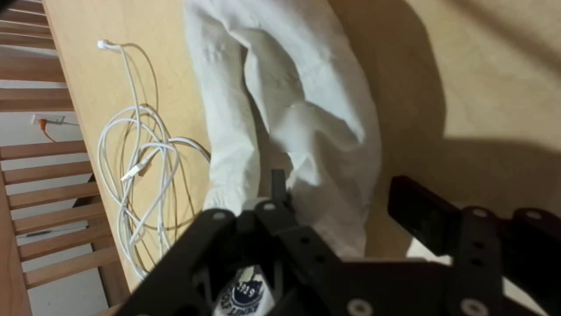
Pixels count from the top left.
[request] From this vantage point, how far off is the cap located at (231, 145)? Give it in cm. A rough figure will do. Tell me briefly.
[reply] Roughly 19 cm.
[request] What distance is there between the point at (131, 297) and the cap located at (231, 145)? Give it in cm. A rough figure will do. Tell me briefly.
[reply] Just about 12 cm.
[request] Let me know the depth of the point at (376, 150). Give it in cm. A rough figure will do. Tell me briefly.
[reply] About 14 cm.
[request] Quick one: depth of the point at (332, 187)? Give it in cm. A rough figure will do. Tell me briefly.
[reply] Depth: 13 cm.
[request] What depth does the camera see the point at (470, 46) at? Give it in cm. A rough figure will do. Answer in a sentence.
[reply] It's roughly 14 cm from the lens.
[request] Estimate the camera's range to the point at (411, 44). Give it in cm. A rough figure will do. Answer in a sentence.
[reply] The camera is 16 cm from the point at (411, 44).
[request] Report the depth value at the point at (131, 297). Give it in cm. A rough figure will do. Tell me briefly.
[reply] 8 cm.
